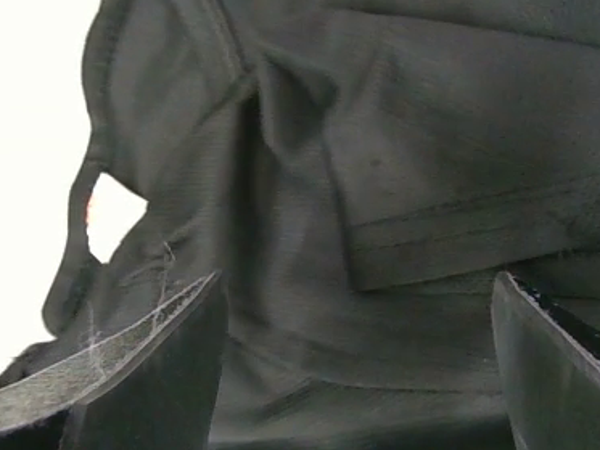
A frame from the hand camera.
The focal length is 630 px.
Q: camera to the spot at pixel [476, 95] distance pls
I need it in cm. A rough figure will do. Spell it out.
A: Fourteen centimetres.
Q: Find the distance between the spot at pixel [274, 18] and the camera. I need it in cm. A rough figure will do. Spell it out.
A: Seventeen centimetres.
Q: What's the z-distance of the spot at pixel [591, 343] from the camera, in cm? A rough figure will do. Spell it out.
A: Ten centimetres.
